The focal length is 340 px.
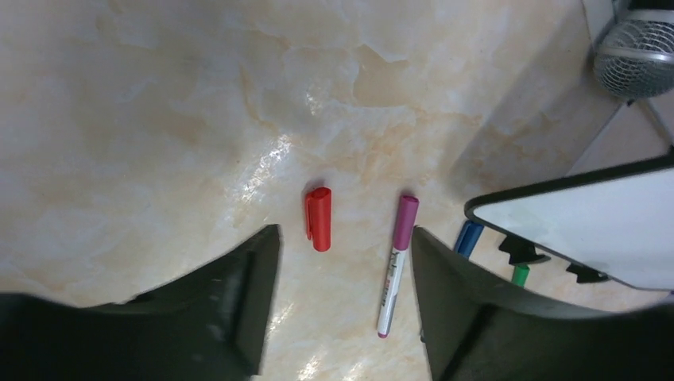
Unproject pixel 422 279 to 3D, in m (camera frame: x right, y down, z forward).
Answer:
(0.032, 0.035, 0.137)

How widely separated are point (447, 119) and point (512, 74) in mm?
50

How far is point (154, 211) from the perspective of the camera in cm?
16.6

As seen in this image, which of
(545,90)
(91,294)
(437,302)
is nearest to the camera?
(437,302)

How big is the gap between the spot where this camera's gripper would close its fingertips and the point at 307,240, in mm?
70

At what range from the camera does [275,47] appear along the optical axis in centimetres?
14.9

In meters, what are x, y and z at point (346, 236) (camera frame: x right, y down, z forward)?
(0.002, 0.030, 0.226)

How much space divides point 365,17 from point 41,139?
0.14 meters

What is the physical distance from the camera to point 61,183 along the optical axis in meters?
0.14

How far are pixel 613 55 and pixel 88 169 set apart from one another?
28.6cm

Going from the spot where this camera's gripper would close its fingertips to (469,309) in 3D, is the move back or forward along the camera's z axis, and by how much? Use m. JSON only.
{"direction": "back", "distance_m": 0.064}

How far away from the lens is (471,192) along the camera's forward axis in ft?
0.83

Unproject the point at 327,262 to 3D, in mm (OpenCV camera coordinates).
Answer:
(-10, 48, 231)

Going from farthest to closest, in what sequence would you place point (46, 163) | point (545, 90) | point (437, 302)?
point (545, 90) > point (46, 163) > point (437, 302)

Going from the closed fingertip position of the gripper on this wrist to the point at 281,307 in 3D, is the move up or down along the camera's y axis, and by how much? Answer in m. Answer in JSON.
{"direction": "down", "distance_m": 0.062}

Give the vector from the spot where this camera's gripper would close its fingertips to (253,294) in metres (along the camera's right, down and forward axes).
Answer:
(-0.031, 0.017, -0.032)

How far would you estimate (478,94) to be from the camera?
8.18 inches

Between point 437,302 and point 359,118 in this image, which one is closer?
point 437,302

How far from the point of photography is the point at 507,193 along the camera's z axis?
0.641 ft

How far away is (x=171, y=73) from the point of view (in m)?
0.14

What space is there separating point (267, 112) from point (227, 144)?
24 millimetres

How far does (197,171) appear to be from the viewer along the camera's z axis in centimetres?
16.4

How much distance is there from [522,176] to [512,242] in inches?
2.53

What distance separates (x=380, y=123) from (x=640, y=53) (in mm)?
153

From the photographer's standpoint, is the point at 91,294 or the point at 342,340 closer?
the point at 91,294

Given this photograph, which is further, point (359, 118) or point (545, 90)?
point (545, 90)

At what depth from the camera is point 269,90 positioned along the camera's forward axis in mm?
158
